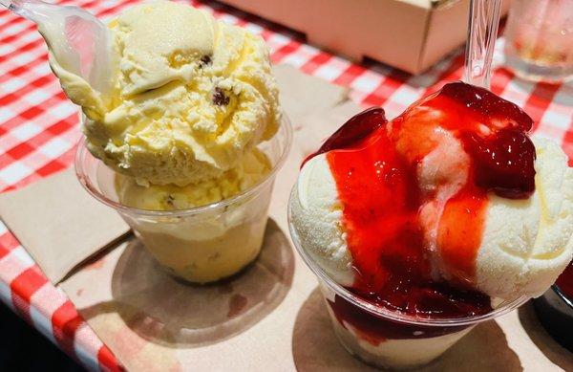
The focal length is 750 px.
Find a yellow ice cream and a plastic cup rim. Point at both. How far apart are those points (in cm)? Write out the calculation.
Yellow ice cream: pixel (196, 190), depth ≈ 33.3 cm
Plastic cup rim: pixel (389, 312), depth ≈ 27.6 cm
Offset in the image plane ≈ 8.9 cm
Depth offset = 33.3 - 27.6 = 5.7 cm
Distance = sqrt(offset in the image plane^2 + depth offset^2) = sqrt(8.9^2 + 5.7^2) = 10.6 cm
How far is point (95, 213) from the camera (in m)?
0.386
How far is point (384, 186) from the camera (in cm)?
27.9
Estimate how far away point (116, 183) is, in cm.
35.6
